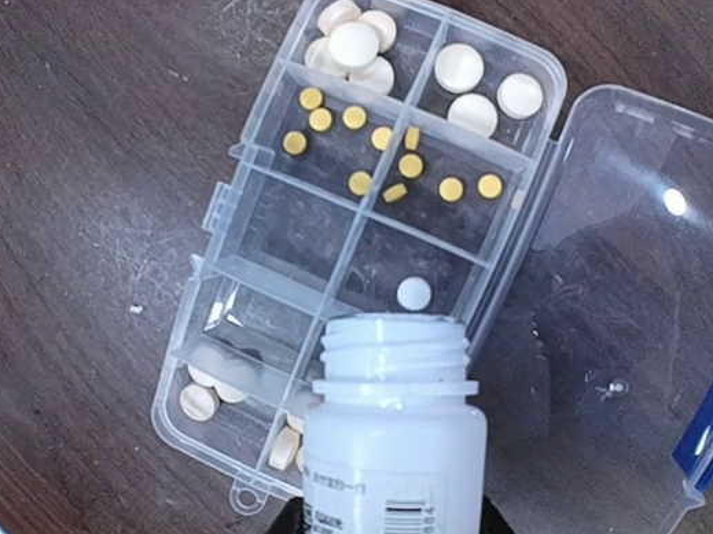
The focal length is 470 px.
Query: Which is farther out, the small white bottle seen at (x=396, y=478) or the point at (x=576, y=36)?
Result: The point at (x=576, y=36)
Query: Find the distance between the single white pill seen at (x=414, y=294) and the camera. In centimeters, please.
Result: Approx. 11.6 cm
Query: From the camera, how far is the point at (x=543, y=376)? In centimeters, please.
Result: Approx. 11.9 cm
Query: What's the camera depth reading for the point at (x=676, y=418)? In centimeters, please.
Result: Approx. 11.5 cm
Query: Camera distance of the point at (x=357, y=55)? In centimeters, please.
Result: Approx. 10.4 cm
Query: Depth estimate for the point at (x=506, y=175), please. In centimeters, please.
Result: Approx. 10.8 cm
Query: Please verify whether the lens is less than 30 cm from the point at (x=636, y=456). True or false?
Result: True
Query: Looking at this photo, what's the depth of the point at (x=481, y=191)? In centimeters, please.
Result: Approx. 11.3 cm
